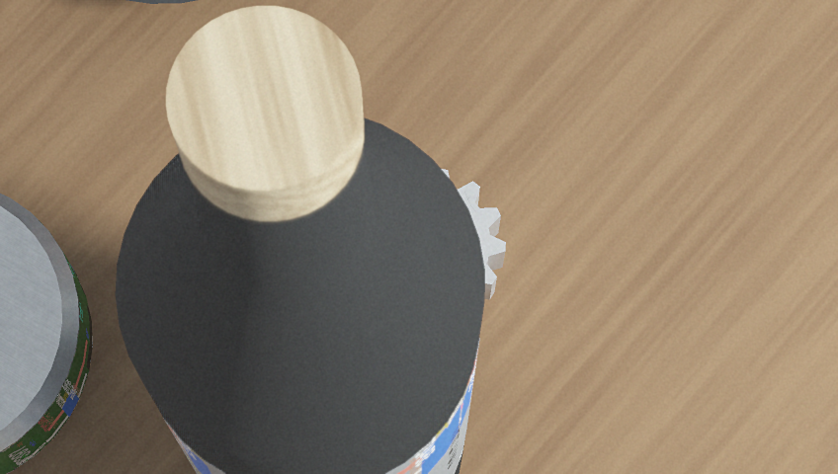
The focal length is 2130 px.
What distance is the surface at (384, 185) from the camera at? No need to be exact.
~398 mm.
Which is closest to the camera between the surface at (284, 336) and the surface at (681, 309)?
The surface at (284, 336).
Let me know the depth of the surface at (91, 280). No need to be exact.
~629 mm.
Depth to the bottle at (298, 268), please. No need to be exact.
~368 mm.
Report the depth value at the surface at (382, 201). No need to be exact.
~393 mm.
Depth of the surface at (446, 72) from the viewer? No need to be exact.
~647 mm.
